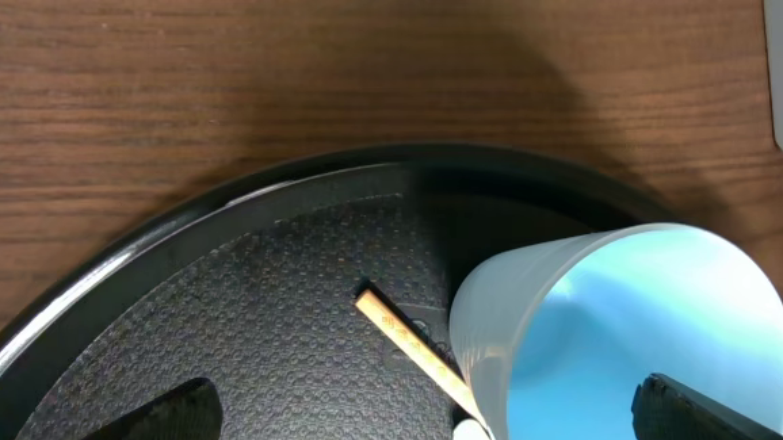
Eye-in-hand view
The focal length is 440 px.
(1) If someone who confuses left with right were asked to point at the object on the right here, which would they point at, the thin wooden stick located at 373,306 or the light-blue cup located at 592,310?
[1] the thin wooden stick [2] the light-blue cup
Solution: 1
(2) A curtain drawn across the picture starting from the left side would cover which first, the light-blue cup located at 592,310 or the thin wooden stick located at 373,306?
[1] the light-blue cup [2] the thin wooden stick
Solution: 2
